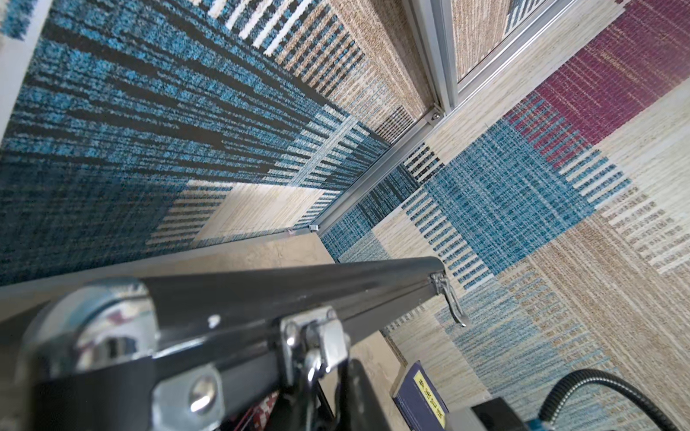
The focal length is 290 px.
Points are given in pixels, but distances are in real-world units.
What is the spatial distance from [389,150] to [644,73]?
408mm

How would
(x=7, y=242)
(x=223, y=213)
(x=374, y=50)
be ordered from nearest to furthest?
(x=7, y=242) → (x=374, y=50) → (x=223, y=213)

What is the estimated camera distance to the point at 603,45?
19.55 inches

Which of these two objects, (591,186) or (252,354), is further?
(591,186)

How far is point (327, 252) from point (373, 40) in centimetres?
43.8

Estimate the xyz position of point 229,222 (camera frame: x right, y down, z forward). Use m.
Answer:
(-0.166, 0.008, 0.405)

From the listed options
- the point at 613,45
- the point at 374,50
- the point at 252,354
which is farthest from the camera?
the point at 613,45

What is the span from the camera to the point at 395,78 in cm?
40.2

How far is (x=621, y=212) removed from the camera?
50.1 centimetres

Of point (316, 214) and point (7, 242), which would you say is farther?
point (316, 214)

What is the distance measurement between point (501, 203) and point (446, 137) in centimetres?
16.0

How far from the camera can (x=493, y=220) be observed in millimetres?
574

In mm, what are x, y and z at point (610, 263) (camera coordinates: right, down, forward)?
(437, 73, 510)

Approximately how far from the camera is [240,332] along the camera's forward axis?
0.07 metres

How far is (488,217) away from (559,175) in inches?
5.14

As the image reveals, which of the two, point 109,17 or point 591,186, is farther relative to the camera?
point 591,186

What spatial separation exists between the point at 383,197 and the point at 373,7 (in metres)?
0.42

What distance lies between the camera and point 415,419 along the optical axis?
0.51 metres

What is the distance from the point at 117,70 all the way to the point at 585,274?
0.68 m

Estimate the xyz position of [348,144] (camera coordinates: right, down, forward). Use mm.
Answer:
(3, -108, 466)

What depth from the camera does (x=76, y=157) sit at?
7.45 inches

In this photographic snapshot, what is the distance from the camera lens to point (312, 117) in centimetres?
34.2

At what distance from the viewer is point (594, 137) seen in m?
0.51
